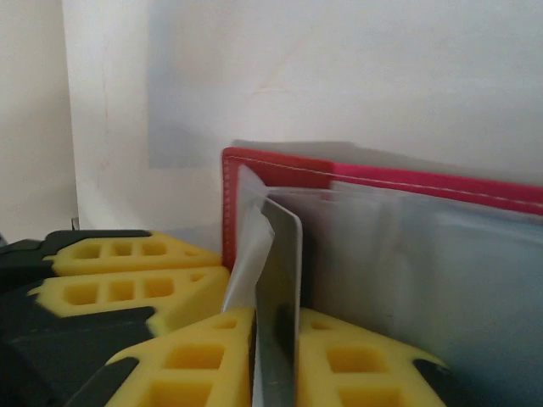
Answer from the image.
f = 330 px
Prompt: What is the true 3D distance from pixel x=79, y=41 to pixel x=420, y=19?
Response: Around 386 millimetres.

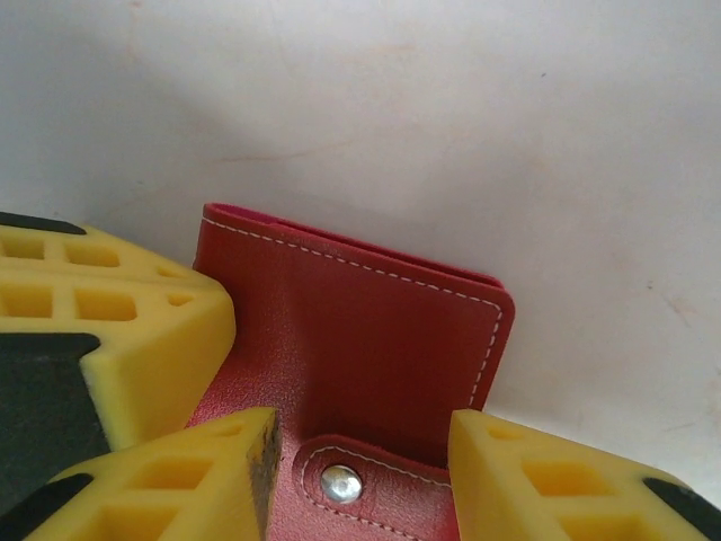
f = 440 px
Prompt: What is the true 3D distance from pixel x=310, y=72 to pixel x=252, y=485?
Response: Around 90 millimetres.

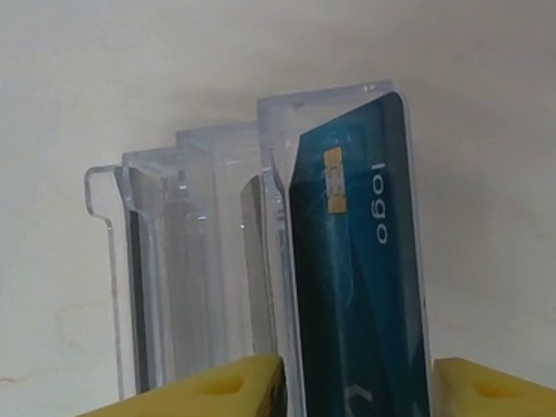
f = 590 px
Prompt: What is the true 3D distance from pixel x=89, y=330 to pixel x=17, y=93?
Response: Around 89 millimetres.

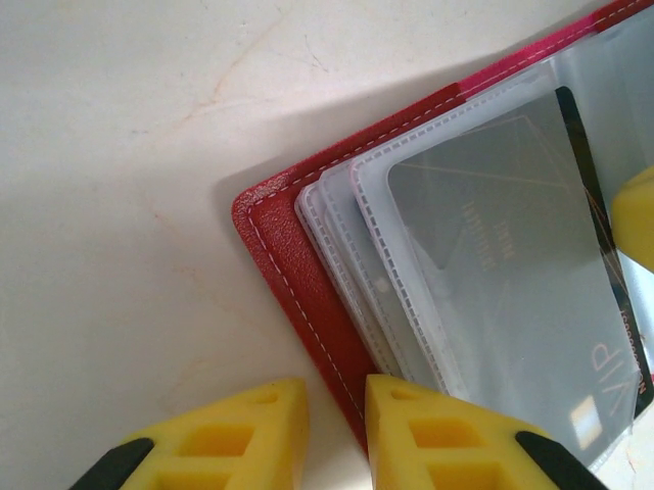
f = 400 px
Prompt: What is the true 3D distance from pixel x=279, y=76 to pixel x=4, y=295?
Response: Around 67 millimetres.

